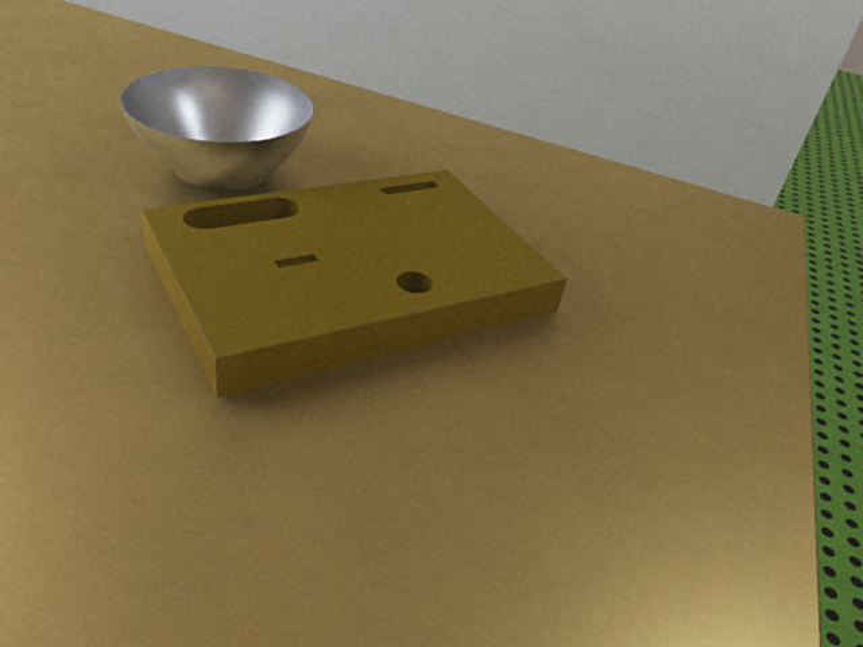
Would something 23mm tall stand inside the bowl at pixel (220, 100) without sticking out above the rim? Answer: Yes
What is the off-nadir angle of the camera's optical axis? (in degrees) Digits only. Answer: 53
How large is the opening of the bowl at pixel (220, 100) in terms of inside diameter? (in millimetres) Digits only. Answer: 122
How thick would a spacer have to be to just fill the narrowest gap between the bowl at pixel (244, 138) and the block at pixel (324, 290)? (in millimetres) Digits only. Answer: 28
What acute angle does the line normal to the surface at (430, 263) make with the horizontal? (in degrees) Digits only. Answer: 90
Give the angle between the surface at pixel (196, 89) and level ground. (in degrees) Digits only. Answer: 64
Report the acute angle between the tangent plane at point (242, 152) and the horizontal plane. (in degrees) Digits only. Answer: 70
